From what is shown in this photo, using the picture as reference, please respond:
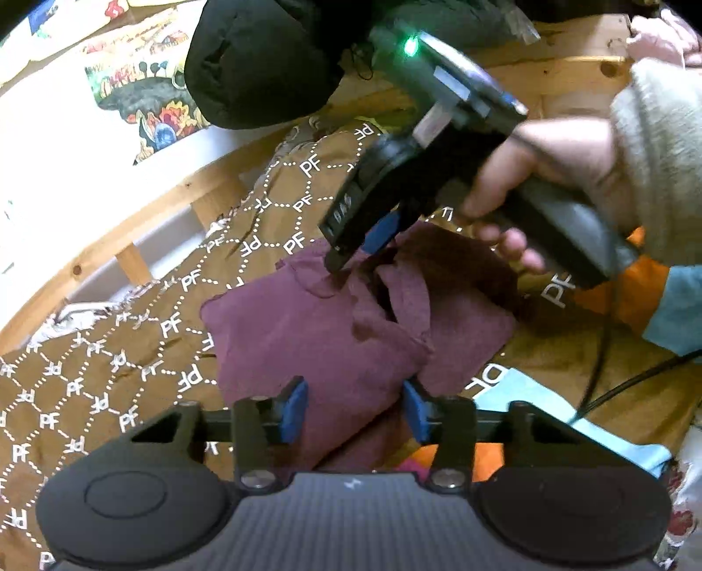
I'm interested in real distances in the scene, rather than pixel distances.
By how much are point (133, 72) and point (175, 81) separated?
0.110m

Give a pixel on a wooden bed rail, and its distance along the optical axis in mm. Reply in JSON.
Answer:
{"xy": [132, 229], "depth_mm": 519}

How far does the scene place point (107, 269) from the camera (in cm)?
51.7

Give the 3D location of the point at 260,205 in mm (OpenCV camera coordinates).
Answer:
(-143, -152, 460)

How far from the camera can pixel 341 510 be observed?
51 millimetres

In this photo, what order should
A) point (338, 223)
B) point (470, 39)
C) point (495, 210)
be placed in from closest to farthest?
point (495, 210) < point (338, 223) < point (470, 39)

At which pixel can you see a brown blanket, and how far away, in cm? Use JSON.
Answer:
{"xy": [110, 374], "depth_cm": 35.6}

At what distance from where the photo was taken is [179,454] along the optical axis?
0.063m

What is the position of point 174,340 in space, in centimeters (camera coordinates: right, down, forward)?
(-23.1, 4.3, 37.2)

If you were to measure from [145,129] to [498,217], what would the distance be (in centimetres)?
71.8

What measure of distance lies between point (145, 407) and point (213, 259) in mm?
223

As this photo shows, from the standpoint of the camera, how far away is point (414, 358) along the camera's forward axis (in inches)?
5.98

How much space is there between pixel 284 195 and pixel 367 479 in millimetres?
466

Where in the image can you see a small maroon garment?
[307, 334]

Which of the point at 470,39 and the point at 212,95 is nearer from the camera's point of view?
the point at 470,39

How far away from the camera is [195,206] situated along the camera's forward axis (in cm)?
58.7

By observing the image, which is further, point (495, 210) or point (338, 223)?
point (338, 223)

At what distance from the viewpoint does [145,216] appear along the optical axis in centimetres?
52.9

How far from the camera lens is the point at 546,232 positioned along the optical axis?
141mm

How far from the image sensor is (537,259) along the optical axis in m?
0.157

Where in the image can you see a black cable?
[632, 382]
